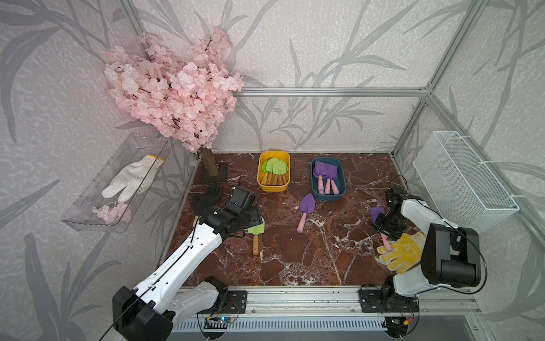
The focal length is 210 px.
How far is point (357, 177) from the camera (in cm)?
112.3
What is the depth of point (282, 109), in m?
1.059
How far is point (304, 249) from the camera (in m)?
0.879
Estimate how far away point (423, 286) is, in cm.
52.6
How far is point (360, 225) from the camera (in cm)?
95.1
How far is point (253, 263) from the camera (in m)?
0.842
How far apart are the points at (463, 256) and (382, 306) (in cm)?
37.8
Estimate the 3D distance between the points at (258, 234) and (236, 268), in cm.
15.7
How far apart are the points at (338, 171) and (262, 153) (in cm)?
42.2
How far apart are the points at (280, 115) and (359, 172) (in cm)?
52.7
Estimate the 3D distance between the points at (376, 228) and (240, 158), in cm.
79.2
